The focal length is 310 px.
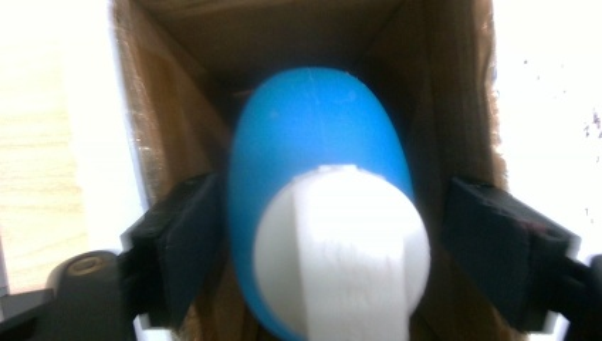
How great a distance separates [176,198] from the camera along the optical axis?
76 millimetres

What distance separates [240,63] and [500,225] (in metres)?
0.128

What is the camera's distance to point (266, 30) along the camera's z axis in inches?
4.78

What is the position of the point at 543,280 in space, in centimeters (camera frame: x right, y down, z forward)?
(4.8, 2.2, 6.1)

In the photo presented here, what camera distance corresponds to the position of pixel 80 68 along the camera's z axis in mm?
246

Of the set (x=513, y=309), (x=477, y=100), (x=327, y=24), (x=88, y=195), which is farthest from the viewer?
(x=88, y=195)

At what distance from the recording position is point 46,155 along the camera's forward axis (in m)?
0.258

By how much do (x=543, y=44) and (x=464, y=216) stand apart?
0.264 meters

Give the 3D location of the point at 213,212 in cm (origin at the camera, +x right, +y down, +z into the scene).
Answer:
(-2.5, 1.2, 8.7)

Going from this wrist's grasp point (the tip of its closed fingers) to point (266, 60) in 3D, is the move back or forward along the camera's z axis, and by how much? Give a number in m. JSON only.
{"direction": "forward", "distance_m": 0.040}

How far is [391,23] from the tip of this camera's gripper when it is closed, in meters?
0.079

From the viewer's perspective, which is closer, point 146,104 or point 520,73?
point 146,104

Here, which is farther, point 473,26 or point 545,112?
point 545,112

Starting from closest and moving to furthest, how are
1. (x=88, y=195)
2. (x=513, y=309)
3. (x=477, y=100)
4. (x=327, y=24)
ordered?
(x=513, y=309)
(x=477, y=100)
(x=327, y=24)
(x=88, y=195)

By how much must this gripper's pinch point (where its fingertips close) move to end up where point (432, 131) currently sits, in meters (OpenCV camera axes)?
(0.039, -0.022, 0.001)

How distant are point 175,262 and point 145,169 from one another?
32 mm

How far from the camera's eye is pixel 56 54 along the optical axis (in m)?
0.254

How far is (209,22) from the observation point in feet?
0.348

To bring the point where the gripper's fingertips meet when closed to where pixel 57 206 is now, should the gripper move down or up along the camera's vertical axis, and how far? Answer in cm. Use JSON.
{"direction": "down", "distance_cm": 2.3}

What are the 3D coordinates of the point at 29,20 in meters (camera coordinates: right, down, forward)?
(-0.224, -0.124, 0.252)

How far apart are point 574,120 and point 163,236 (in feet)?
1.082

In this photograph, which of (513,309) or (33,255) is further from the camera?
(33,255)

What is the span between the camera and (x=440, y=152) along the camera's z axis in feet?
0.356

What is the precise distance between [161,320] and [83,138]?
0.245 m

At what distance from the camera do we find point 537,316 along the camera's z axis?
6.3 cm

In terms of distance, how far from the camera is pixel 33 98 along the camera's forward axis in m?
0.256

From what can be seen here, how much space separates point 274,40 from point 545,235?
11.6cm
